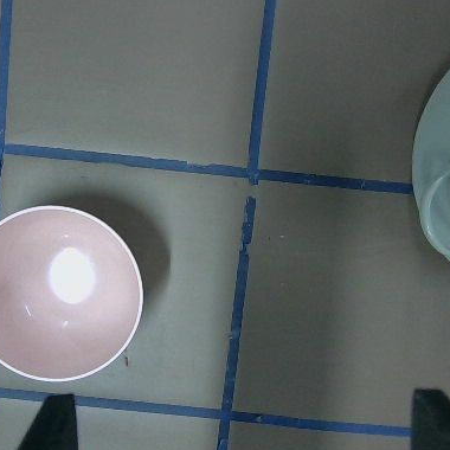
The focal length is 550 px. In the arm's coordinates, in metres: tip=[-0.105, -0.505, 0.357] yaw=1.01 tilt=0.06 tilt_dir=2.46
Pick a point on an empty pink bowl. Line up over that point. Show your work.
Empty pink bowl: pixel (52, 291)
Where the gripper would land: (211, 250)
Gap right in the picture: about -0.150 m
Gap up in the picture: about -0.035 m
Picture right, in the arm's axes = (cos(yaw), sin(yaw)) = (cos(1.01), sin(1.01)) = (0.532, 0.847)
Picture up, in the arm's axes = (-sin(yaw), cos(yaw)) = (-0.847, 0.532)
Move = gap right * picture right + gap up * picture up = -0.150 * (0.532, 0.847) + (-0.035) * (-0.847, 0.532) = (-0.050, -0.146) m
Target = tip + move = (-0.105, -0.505) + (-0.050, -0.146) = (-0.155, -0.651) m
Distance to move = sqrt((-0.050)^2 + (-0.146)^2) = 0.154 m
Already lined up (within 0.02 m)? 0.154 >= 0.02, so no
